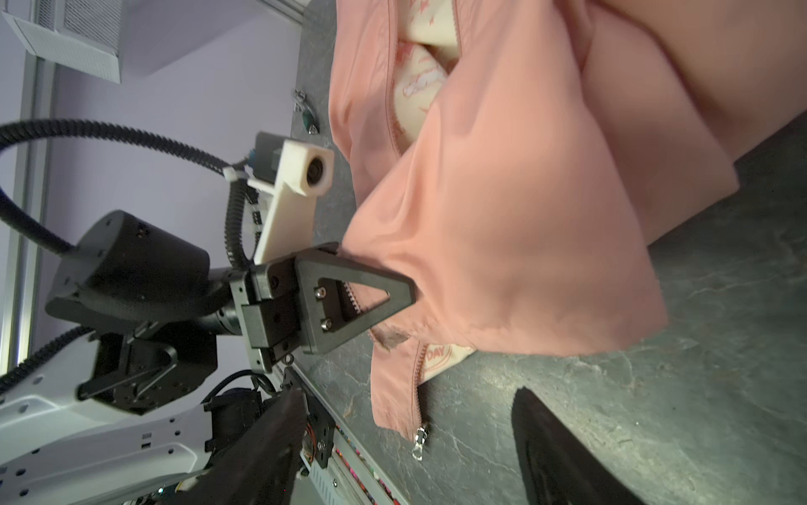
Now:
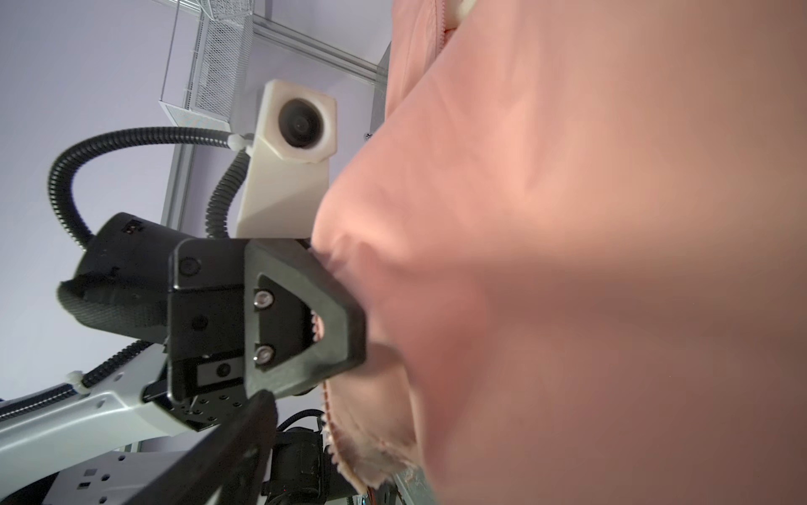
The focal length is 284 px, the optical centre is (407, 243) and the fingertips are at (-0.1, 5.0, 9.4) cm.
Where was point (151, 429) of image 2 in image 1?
[88, 422]
